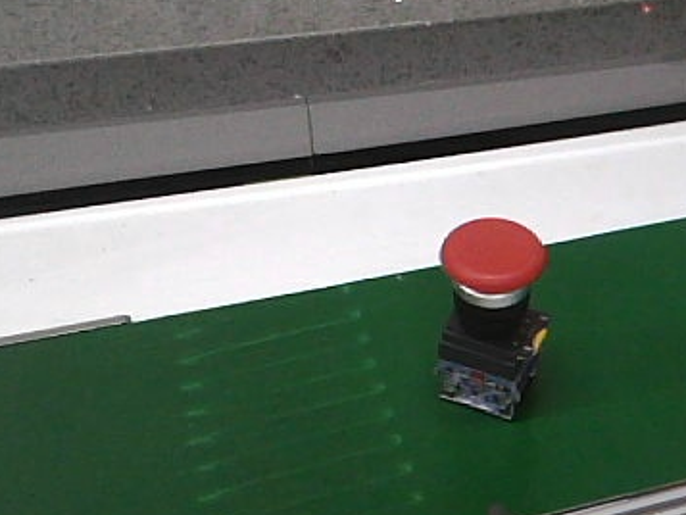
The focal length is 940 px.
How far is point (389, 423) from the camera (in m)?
0.379
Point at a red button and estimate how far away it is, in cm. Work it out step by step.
Pixel: (490, 254)
Edges: (441, 255), (548, 255)
Apparent size = 548 − 441 = 107 px
True size ≈ 3.8 cm
Depth = focal length × true size / apparent size = 940 × 3.8 / 107 = 33.4 cm
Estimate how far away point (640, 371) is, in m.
0.401
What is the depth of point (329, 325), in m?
0.415
